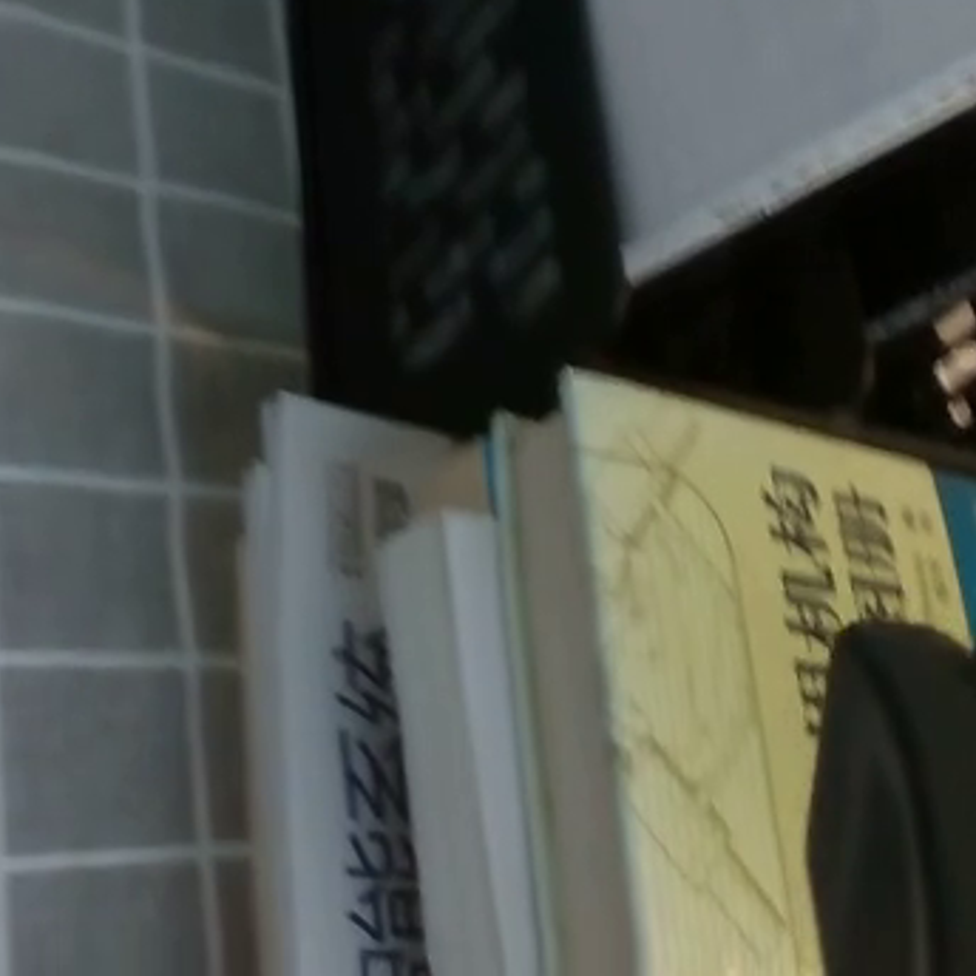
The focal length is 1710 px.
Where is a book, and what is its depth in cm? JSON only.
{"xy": [444, 566], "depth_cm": 32.5}
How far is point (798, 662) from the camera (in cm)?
33.7
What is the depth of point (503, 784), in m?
0.311
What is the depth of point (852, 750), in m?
0.106
